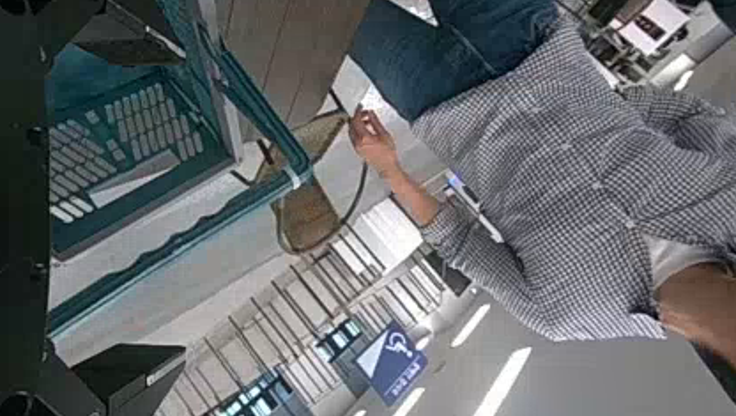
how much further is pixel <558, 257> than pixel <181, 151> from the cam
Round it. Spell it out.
twenty-nine centimetres
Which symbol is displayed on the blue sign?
A white wheelchair symbol
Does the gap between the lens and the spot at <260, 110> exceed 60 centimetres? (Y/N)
N
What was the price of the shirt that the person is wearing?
The price of the shirt cannot be determined from the photo.
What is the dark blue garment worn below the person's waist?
A pair of trousers
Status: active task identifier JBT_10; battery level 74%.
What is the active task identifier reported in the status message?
JBT_10
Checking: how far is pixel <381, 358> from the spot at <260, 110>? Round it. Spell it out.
three hundred seventy-four centimetres
